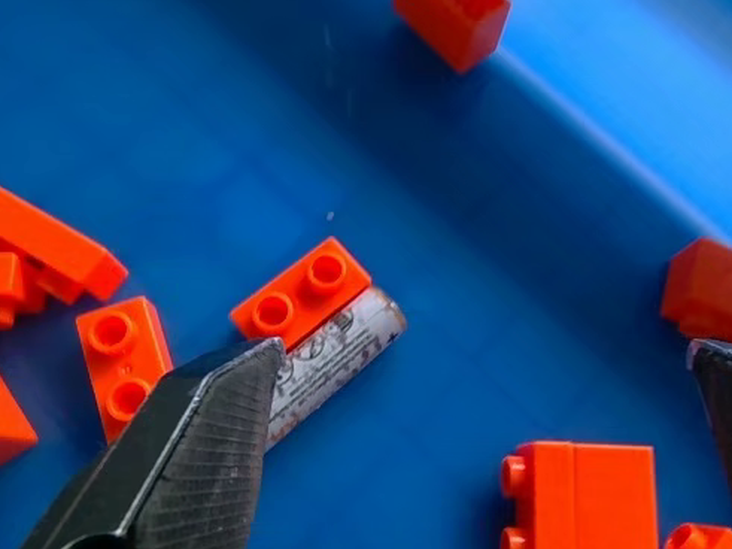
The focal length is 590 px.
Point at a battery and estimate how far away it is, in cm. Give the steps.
Location: (357, 336)
Edge pixels: (302, 343), (341, 387)
Apparent span = √((341 − 302)² + (387 − 343)²) = 59 px
Actual span ≈ 1.4 cm
Depth = focal length × actual span ÷ apparent span = 590 × 1.4 ÷ 59 = 14.0 cm
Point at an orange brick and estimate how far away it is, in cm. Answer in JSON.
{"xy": [121, 336], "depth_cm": 13.8}
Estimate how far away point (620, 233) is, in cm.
17.9
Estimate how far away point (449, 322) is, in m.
0.16
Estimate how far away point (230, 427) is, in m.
0.08
